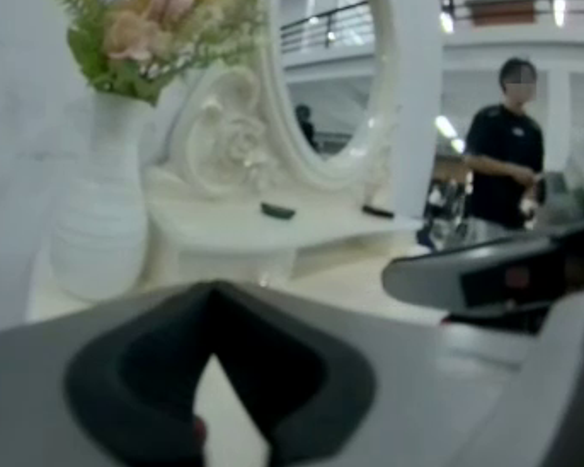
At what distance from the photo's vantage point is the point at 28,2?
101 mm

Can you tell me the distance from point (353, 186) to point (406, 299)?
0.49m

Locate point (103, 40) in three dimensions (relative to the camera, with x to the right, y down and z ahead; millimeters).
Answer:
(-126, -131, 111)

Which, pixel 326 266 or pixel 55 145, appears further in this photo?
pixel 326 266

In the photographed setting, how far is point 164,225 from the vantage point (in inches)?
9.02

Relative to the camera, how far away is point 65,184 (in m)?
0.22

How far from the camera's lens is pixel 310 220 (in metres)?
0.42

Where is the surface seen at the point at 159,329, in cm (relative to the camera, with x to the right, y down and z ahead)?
(-3.6, 3.0, 6.9)

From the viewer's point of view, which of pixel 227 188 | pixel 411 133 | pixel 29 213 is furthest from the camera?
pixel 411 133

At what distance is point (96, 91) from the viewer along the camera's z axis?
0.15 m

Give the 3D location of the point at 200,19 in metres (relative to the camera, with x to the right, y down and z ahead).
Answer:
(-0.061, -0.161, 0.142)

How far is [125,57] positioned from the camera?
0.373 feet

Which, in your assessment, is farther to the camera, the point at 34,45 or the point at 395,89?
the point at 395,89

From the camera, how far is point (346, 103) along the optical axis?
24.29 inches

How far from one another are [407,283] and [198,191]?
0.868ft

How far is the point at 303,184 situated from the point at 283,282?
0.674 feet

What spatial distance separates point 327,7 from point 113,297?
2.277 feet

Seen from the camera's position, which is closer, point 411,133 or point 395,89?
point 395,89

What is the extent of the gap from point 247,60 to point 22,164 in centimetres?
33.2

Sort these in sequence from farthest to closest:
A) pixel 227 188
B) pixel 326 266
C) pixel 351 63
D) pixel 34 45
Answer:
pixel 351 63 > pixel 326 266 > pixel 227 188 > pixel 34 45

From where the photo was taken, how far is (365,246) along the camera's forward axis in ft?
2.19

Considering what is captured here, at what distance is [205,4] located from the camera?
130 mm

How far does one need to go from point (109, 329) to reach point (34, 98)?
295 millimetres
